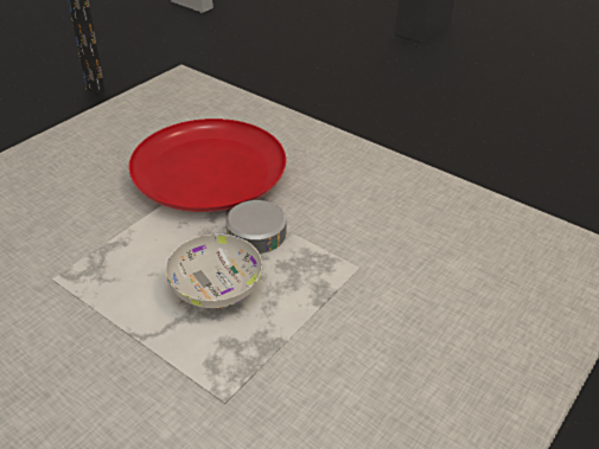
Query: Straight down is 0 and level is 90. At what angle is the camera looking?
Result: 50 degrees
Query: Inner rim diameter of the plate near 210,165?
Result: 24 cm
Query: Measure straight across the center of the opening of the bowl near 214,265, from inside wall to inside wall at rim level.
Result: 12 cm
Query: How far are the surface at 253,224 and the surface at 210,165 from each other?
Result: 20 cm
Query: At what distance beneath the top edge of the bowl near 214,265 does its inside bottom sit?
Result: 3 cm
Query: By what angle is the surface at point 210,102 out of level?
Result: 0 degrees
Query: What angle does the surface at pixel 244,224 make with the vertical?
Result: 90 degrees
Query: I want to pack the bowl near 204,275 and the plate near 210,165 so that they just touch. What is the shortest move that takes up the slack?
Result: 7 cm
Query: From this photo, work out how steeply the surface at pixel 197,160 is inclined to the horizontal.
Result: 0 degrees
